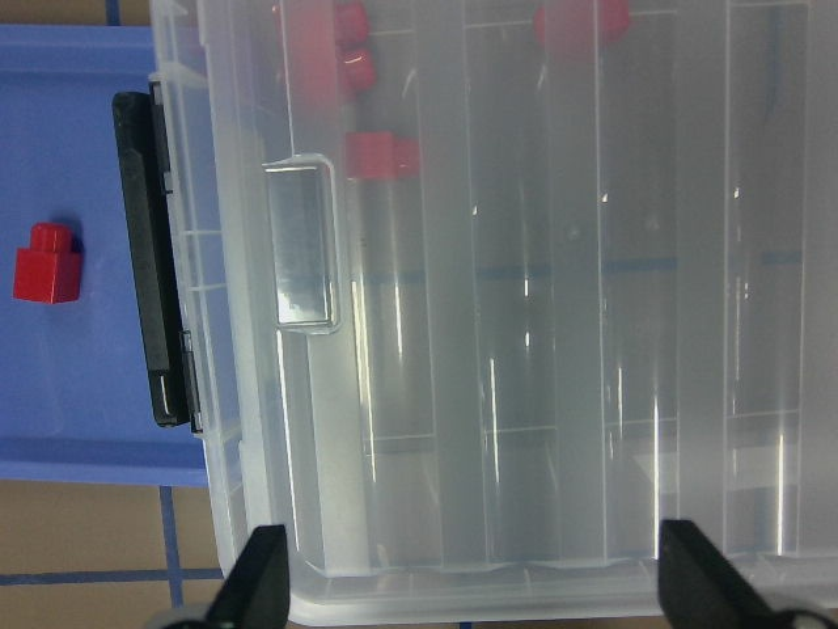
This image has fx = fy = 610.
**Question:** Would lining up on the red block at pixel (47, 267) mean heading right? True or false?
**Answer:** false

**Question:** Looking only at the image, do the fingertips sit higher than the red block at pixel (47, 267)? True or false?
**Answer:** false

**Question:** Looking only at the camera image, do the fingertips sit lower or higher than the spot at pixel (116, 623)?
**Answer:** higher

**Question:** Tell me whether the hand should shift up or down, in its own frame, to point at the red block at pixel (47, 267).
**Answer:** up

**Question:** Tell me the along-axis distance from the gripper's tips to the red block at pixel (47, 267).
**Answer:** 28.3 centimetres

